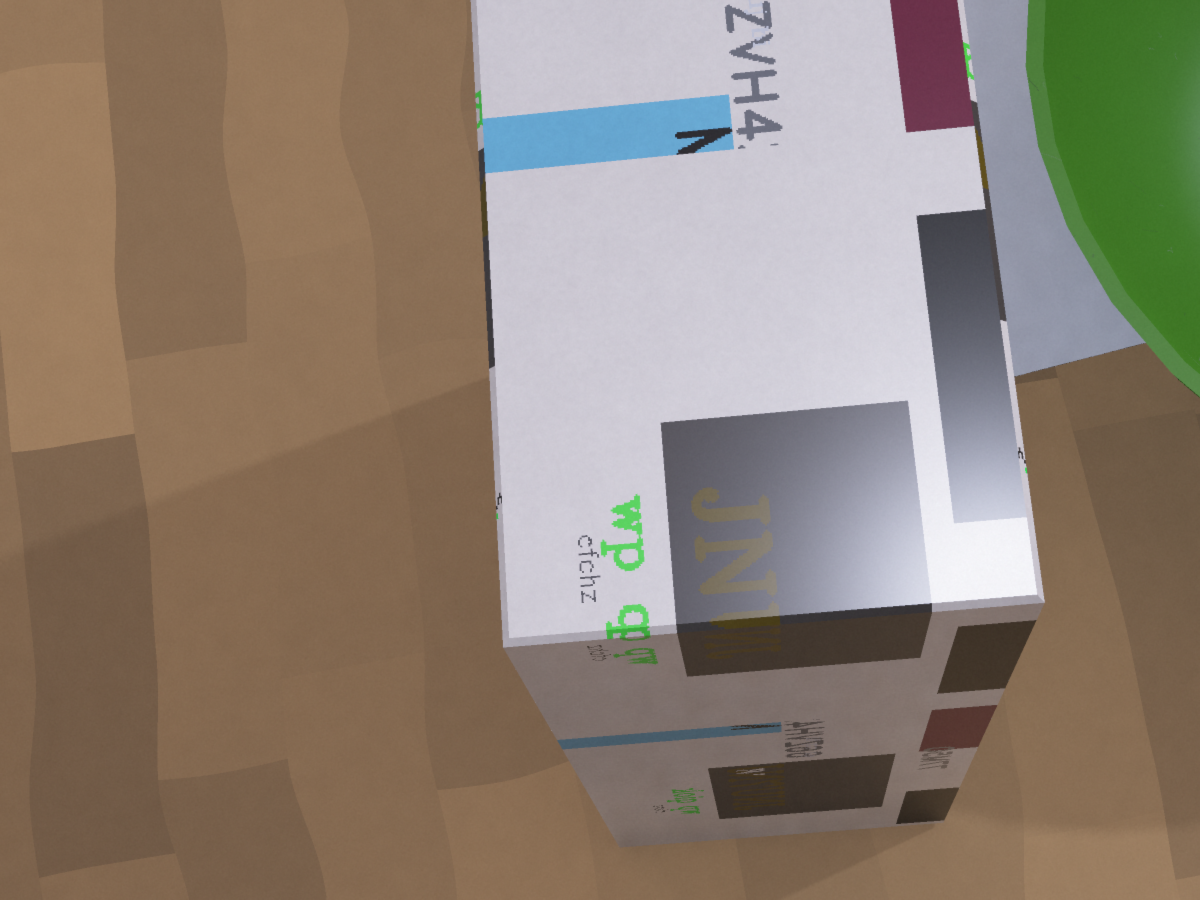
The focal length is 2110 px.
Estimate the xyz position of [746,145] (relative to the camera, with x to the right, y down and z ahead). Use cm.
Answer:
(1.7, -3.5, 24.5)

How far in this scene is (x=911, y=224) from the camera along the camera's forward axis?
0.24 m

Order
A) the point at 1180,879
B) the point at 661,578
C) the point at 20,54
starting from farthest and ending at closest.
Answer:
the point at 20,54 > the point at 1180,879 > the point at 661,578

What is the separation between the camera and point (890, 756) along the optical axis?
12.21 inches

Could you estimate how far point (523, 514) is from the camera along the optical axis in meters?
0.23

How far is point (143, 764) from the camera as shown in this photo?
396mm

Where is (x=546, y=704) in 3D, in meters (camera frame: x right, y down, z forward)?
(-0.007, 0.031, 0.259)

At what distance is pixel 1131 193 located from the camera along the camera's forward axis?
1.284 ft

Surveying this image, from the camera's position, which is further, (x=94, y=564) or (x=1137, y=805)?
(x=94, y=564)

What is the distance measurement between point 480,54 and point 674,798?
13.4cm

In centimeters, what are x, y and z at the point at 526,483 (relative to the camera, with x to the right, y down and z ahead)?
(-0.8, 0.4, 23.4)

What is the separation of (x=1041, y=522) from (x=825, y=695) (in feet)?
0.47

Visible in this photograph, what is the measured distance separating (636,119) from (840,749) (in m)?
0.10

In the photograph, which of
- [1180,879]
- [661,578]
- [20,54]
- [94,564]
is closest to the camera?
[661,578]

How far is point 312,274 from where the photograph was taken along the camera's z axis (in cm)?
42.5

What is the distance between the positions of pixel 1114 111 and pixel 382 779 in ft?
0.61

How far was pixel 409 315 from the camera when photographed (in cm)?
42.0

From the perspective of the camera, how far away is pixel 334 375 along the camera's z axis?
41.8cm

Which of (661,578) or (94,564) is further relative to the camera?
(94,564)

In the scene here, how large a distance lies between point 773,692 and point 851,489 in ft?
0.13

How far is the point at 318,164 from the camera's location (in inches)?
17.03

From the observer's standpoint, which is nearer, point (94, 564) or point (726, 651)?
point (726, 651)

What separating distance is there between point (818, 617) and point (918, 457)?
2.1 cm
